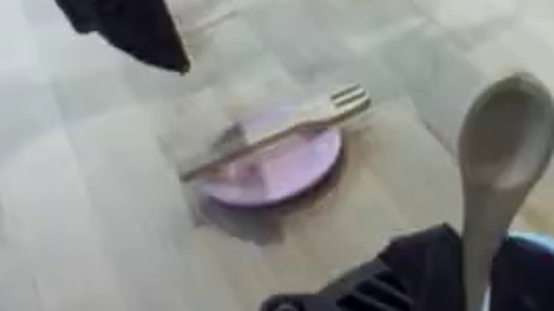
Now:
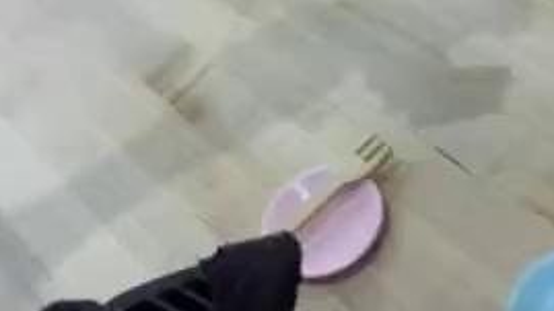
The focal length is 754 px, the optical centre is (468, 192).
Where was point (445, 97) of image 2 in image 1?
[448, 75]
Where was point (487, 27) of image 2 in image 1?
[516, 24]
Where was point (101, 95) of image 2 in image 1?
hidden
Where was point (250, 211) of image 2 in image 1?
[202, 138]
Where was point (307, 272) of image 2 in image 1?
[228, 200]
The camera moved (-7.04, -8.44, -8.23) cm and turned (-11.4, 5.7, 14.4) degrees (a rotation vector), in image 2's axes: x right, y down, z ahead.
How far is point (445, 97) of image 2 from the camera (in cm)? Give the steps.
Same point in image 1: (448, 75)
Lens distortion: small
With the camera's turn undone = (448, 75) rotated by (11.4, -5.7, -14.4) degrees = (320, -67)
Parallax in y = -67 - 97 = -164 px
Pixels from centre = -67 - 192 = -259 px
Depth = (focal length * move down - pixels from centre * move ahead) / parallax = (754 * (-8.44) - (-259) * (-8.23)) / (-164) = (-6363.76 - 2131.57) / (-164) = -8495.33 / (-164) = 51.8 cm
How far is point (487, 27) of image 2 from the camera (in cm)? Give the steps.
Same point in image 1: (516, 24)
Lens distortion: small
With the camera's turn undone = (516, 24) rotated by (11.4, -5.7, -14.4) degrees = (376, -140)
Parallax in y = -140 - 27 = -167 px
Pixels from centre = -140 - 192 = -332 px
Depth = (focal length * move down - pixels from centre * move ahead) / parallax = (754 * (-8.44) - (-332) * (-8.23)) / (-167) = (-6363.76 - 2732.36) / (-167) = -9096.12 / (-167) = 54.5 cm
